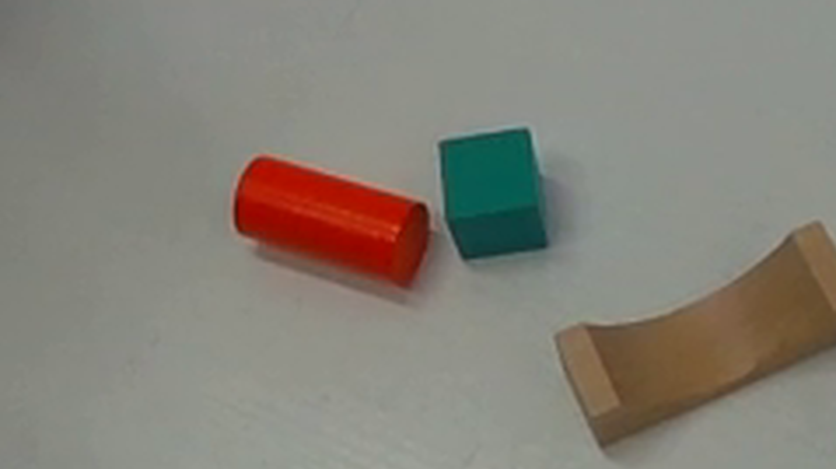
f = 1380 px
If the red cylinder at pixel [334, 215] and the teal cube at pixel [494, 190] exchange spots in this image, where does the red cylinder at pixel [334, 215] sit relative to the teal cube at pixel [494, 190], right or left? -> right
A vertical partition drawn in the image halfway between the teal cube at pixel [494, 190] and the red cylinder at pixel [334, 215] splits the picture in two. Which part holds the teal cube at pixel [494, 190]: left or right? -> right
